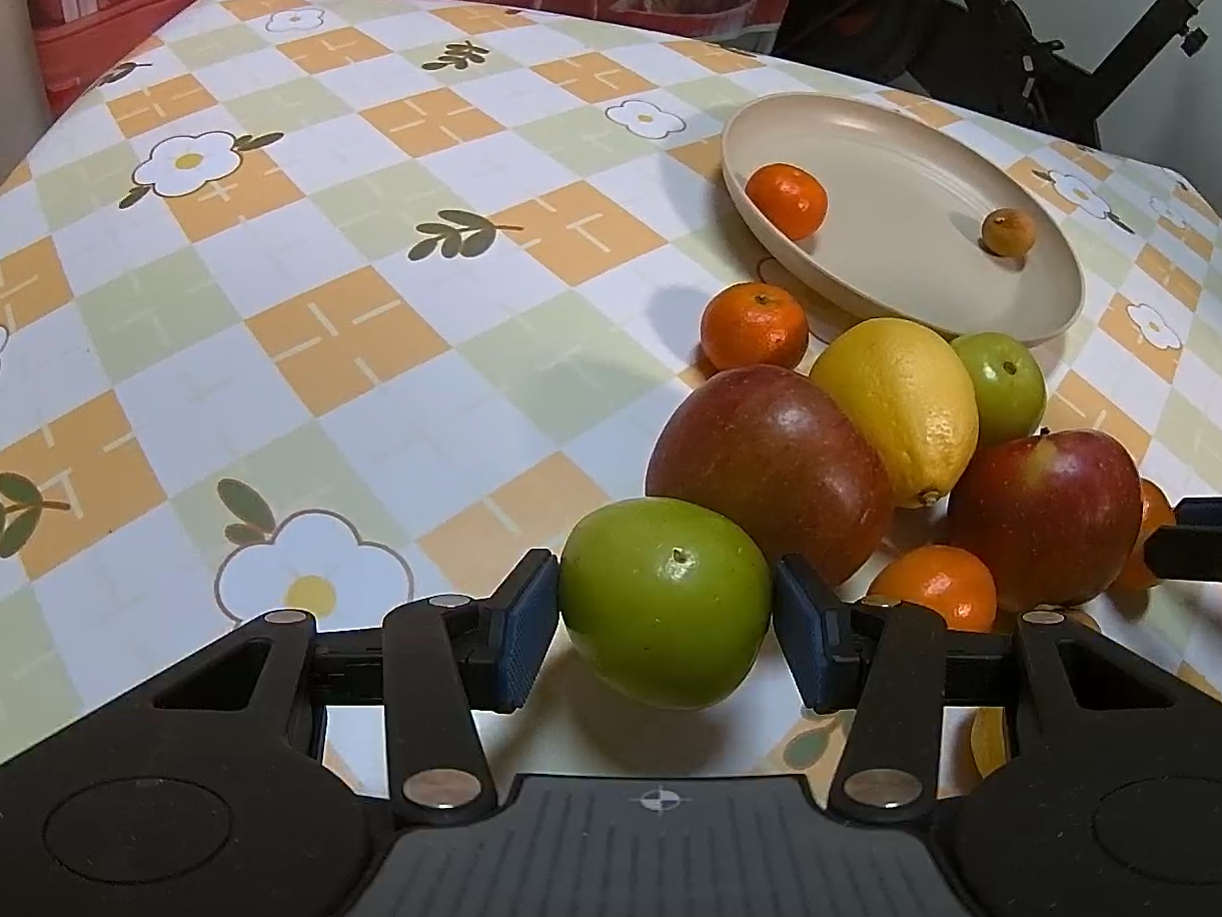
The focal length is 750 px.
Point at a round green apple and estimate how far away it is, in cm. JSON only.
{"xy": [665, 602], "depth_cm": 13.5}
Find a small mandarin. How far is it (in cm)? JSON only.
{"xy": [788, 198], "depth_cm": 31.4}
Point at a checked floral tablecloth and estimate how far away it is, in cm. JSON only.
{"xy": [277, 276], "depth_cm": 25.8}
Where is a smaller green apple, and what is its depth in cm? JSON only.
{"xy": [1000, 388], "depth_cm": 24.8}
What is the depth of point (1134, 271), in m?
0.417
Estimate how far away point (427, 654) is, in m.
0.088
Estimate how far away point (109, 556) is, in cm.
17.4
